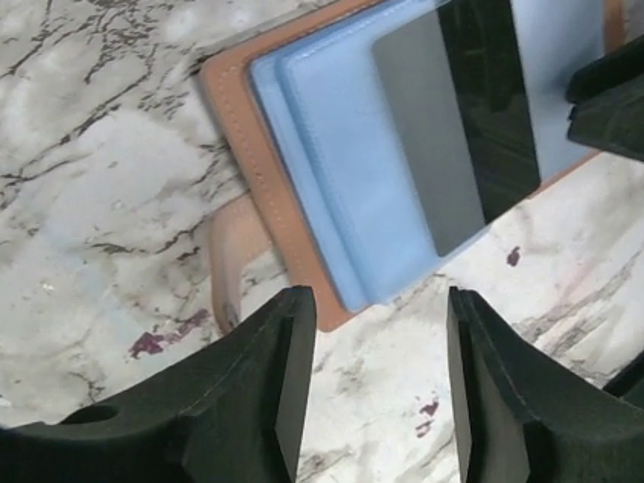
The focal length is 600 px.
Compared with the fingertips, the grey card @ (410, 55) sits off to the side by 8 millimeters to the right.
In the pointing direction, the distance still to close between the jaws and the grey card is 75 millimeters.
